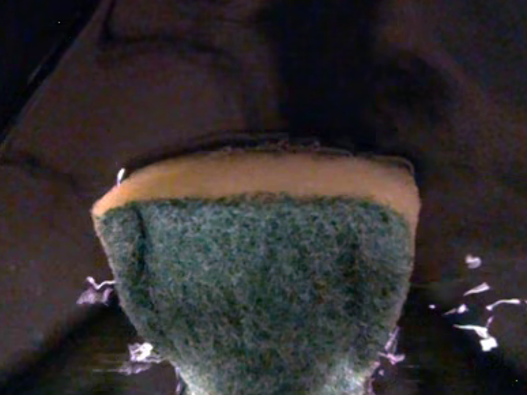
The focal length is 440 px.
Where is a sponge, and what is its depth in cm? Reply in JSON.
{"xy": [259, 239], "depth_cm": 7.7}
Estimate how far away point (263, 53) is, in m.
0.09
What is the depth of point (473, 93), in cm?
8.8
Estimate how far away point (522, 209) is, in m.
0.09
